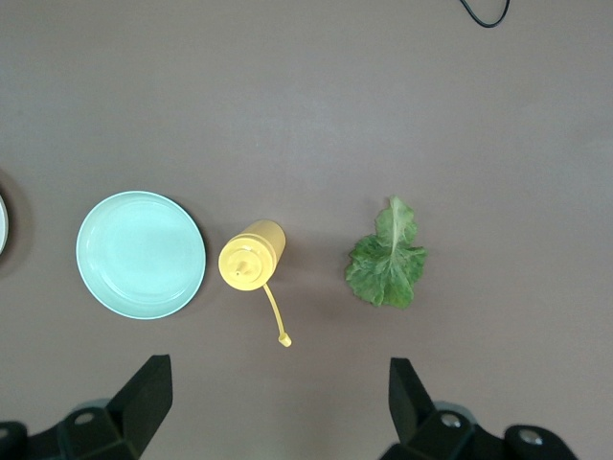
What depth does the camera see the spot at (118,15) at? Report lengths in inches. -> around 21.0 inches
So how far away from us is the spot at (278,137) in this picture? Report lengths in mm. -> around 553 millimetres
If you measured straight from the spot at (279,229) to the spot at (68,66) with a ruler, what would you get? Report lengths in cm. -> around 39.6 centimetres
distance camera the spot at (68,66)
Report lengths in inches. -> around 21.5 inches
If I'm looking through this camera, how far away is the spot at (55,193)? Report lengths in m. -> around 0.572 metres
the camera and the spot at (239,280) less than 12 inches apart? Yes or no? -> no
